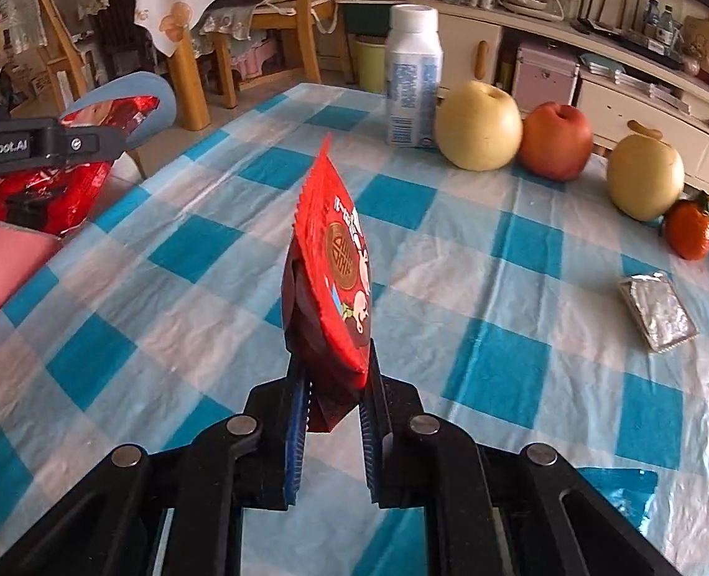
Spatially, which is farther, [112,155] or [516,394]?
[516,394]

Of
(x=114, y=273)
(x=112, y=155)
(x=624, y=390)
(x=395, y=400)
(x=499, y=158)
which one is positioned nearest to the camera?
(x=395, y=400)

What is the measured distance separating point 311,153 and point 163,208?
145 mm

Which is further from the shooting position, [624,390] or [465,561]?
[624,390]

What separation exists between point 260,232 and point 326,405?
0.191 m

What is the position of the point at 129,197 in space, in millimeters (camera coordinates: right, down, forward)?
(-201, -78, 293)

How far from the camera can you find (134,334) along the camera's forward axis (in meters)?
0.213

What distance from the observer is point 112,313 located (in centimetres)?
22.1

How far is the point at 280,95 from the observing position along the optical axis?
1.417ft

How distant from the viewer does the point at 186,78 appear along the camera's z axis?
3.732 feet

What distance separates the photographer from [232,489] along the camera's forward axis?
59mm

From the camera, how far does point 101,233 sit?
267 mm

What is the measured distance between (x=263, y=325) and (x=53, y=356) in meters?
0.153

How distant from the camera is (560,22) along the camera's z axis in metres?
0.974

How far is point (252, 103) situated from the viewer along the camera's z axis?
1.447m

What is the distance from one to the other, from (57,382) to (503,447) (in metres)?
0.265

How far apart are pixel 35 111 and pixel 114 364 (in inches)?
121.65

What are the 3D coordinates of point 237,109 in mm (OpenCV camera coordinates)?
(-486, -745, 1421)

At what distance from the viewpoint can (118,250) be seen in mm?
259

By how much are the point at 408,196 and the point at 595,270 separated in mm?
162

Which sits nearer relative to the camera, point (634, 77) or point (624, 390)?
point (624, 390)

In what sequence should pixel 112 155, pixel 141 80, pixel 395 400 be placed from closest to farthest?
pixel 395 400 → pixel 112 155 → pixel 141 80

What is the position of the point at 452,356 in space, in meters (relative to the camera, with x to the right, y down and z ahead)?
(0.055, 0.039, 0.208)
